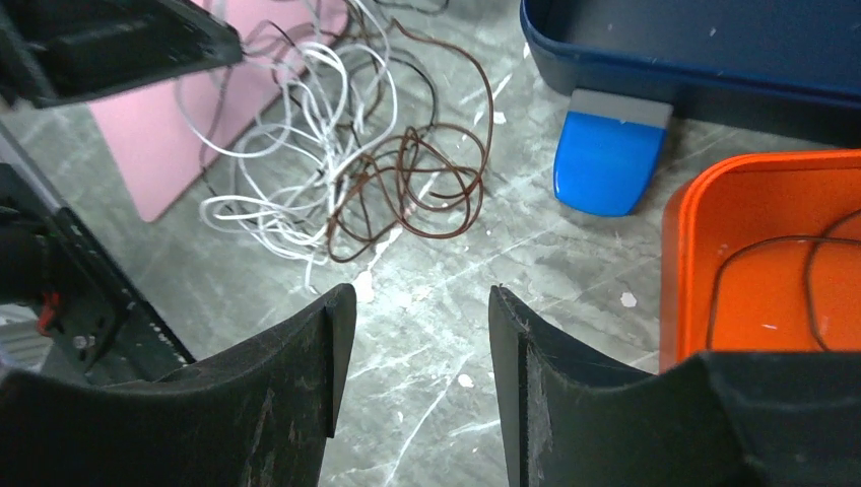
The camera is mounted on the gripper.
- Tell me: which way should the gripper move sideways to avoid the orange tray seen at [764, 197], left or right?
1: left
2: right
- 1
- Tell me which way the blue eraser should move sideways to be centred in the frame.
1: right
2: left
- 2
- Keeping the navy tray seen at [751, 61] fixed, does the gripper need to slide rightward to come in line with it?
1: No
2: Yes
- 2
- Would the fingertips go beyond being level with the blue eraser if the gripper moved 4.1 centimeters the way it points?
1: No
2: Yes
- 1
- As seen in the frame, should the navy tray seen at [751, 61] be carried up or down to reach the orange tray seen at [764, 197]?
1: up
2: down
- 2
